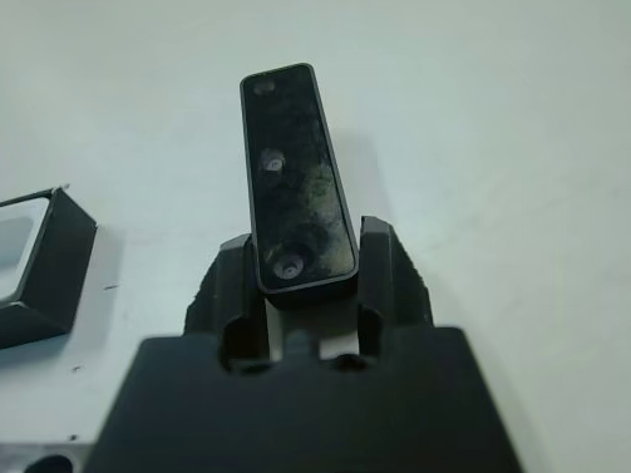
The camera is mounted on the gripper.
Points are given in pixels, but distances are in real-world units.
Straight-line distance, point <180, 136> to point <94, 8>: 19 centimeters.
Straight-line distance, point <548, 92> to point <417, 187>: 7 centimeters.
Straight-line distance, point <516, 187> to point <425, 211>: 3 centimeters.
Looking through the camera, point <94, 8> is about 27 centimeters away.
Measured from the camera, point <180, 136> is 17 centimeters away.
The picture puts point <398, 282> at a depth of 8 centimeters.
From the look of it, point <548, 92> is 15 centimeters from the camera.
